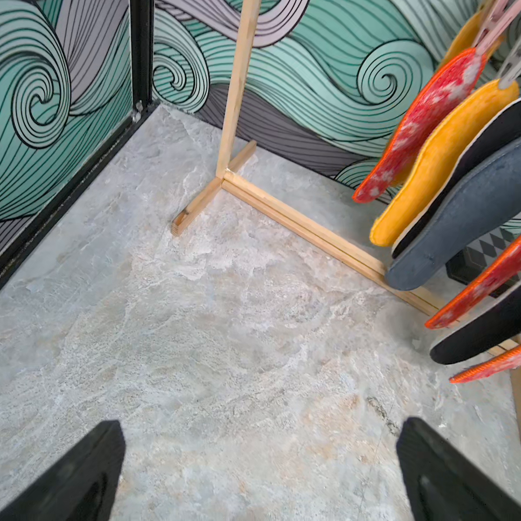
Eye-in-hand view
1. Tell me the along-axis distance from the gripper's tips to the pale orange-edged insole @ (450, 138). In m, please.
0.305 m.
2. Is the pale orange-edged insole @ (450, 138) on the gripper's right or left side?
Right.
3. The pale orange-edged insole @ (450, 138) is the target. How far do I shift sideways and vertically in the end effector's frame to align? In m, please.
0.226 m to the right; 0.059 m up.
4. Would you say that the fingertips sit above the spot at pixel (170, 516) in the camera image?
Yes.
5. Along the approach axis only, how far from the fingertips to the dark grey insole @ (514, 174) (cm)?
25.0 cm.
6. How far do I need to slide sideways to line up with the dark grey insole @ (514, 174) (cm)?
26.8 cm to the right.
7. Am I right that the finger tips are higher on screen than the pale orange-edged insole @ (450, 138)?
No.
